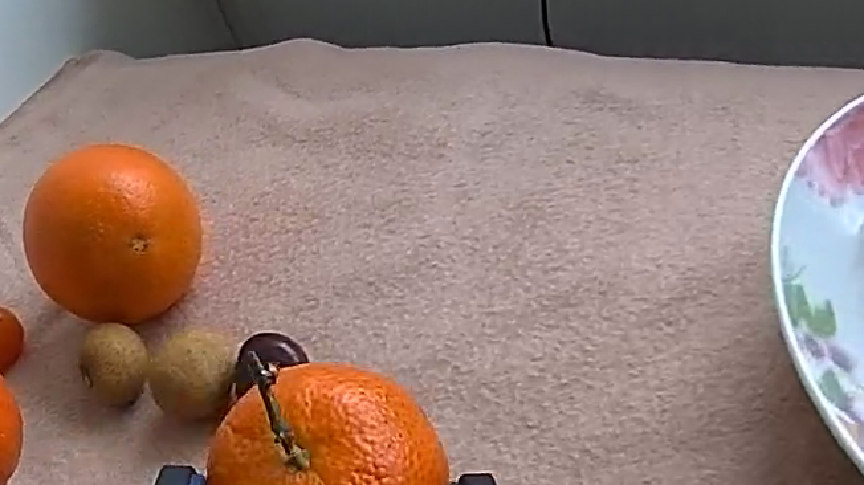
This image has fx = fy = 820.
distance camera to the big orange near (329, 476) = 10.8 cm
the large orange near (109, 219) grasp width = 6.4 cm
